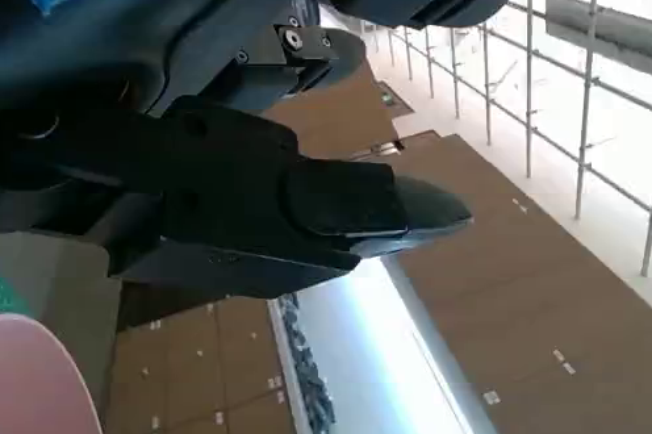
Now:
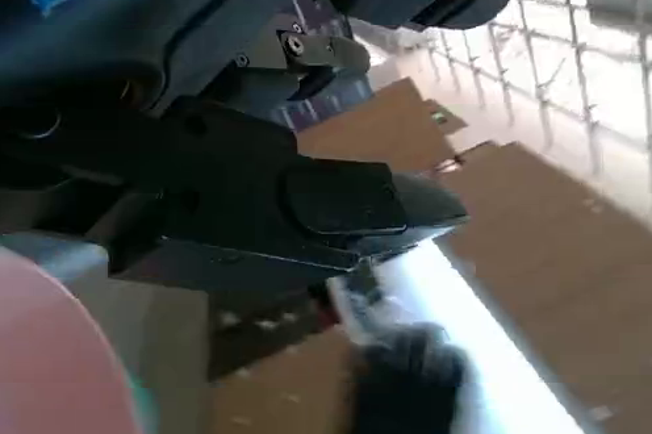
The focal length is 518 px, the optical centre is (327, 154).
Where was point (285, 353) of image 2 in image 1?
[204, 308]
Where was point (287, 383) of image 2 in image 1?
[199, 340]
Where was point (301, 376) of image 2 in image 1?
[215, 335]
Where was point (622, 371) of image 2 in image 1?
[521, 362]
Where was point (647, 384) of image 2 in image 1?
[541, 376]
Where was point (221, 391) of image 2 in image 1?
[130, 341]
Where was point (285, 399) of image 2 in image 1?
[195, 356]
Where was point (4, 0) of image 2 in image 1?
on the gripper
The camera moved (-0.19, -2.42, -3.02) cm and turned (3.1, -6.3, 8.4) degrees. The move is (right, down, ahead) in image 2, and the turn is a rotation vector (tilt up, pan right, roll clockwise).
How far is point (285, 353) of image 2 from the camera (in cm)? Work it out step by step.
Same point in image 1: (204, 308)
Lens distortion: small
With the camera's turn undone = (204, 308) rotated by (-3.1, 6.3, -8.4) degrees = (287, 348)
Disparity in y = 348 - 353 = -5 px, too small to triangulate
Depth: about 274.7 cm
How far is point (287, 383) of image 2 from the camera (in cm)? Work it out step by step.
Same point in image 1: (199, 340)
Lens distortion: small
With the camera's turn undone = (199, 340) rotated by (-3.1, 6.3, -8.4) degrees = (286, 381)
Disparity in y = 381 - 383 = -2 px, too small to triangulate
Depth: about 255.5 cm
